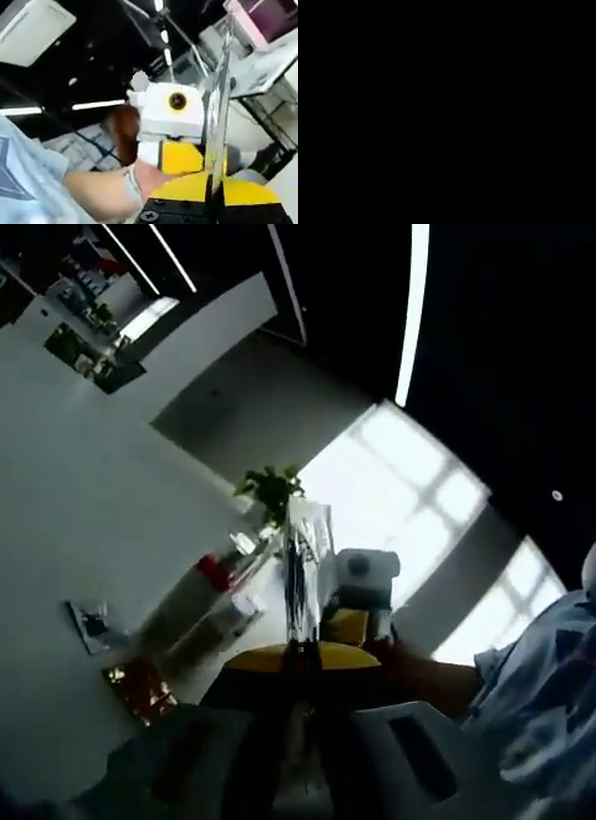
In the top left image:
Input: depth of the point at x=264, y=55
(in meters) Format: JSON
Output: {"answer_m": 0.735}
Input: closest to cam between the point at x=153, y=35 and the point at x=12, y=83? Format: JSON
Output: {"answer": "point at x=153, y=35"}
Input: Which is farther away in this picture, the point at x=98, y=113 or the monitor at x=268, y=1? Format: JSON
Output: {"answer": "point at x=98, y=113"}
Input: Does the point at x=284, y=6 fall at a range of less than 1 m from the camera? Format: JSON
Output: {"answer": true}
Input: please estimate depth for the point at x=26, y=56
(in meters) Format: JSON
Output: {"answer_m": 2.584}
